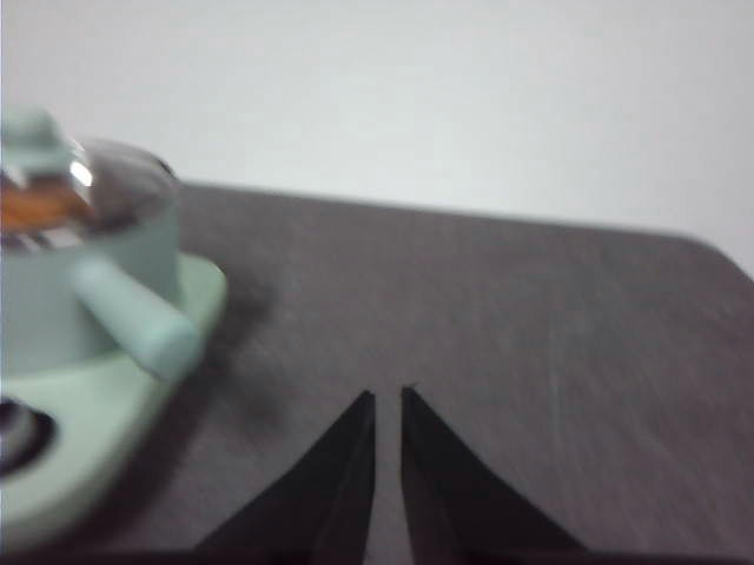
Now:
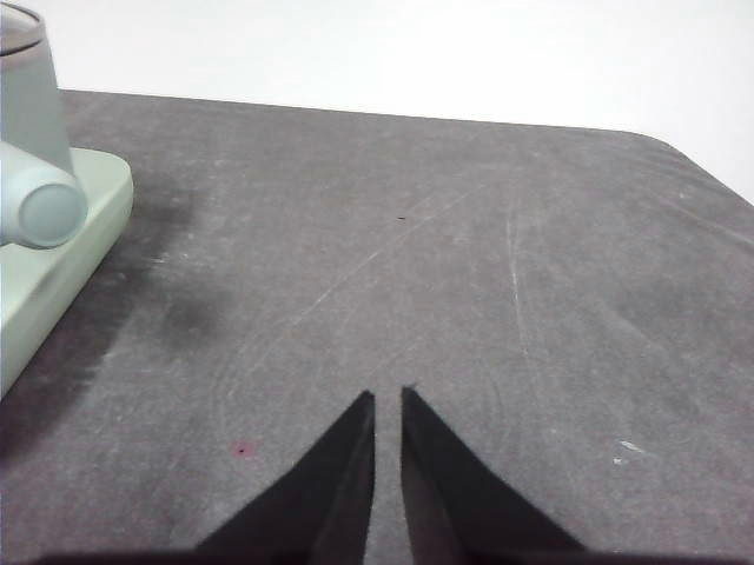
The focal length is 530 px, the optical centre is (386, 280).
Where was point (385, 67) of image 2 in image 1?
[446, 169]
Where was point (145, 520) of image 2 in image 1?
out of view
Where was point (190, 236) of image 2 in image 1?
[266, 332]
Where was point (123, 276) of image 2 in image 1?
[209, 369]
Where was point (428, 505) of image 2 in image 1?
on the gripper
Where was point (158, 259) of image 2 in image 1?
[239, 354]
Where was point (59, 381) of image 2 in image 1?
[156, 467]
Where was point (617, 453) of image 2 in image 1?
out of view
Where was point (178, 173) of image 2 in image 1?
[259, 267]
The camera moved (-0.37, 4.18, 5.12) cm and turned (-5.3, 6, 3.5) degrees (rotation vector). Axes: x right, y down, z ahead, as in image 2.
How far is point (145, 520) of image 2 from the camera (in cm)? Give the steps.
In image 1: out of view, so can't triangulate
Depth ≈ 21.2 cm
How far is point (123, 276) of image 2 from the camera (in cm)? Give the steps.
In image 1: (209, 369)
Lens distortion: small
With the camera's turn undone = (209, 369) rotated by (5.3, -6, -3.5) degrees = (152, 334)
Parallax in y = 334 - 276 = 58 px
Pixels from centre = 334 - 280 = 54 px
Depth = (focal length · move down - pixels from centre · move ahead) / parallax = (530 · 4.18 - 54 · 5.12) / 58 = (2215.4 - 276.48) / 58 = 1938.92 / 58 = 33.4 cm
